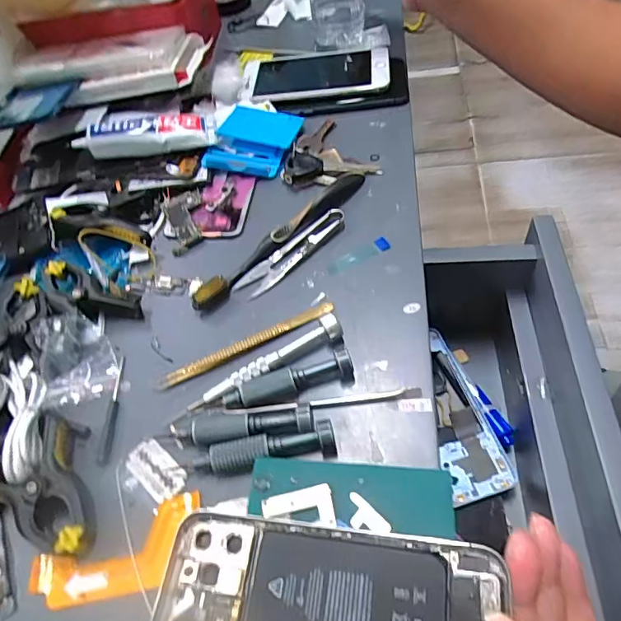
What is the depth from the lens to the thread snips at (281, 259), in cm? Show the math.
Edges: (235, 292), (343, 211)
Real size across the line of sight ≈ 10.4 cm
Size in pixels = √((343 − 235)² + (292 − 211)²) = 135 px
Focal length ≈ 480 px
Distance = focal length × real size / size in pixels = 480 × 10.4 / 135 = 37.0 cm
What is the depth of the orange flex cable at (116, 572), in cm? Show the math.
Edges: (28, 582), (200, 507)
Real size across the line of sight ≈ 10.3 cm
Size in pixels = √((200 − 28)² + (582 − 507)²) = 188 px
Distance = focal length × real size / size in pixels = 480 × 10.3 / 188 = 26.3 cm
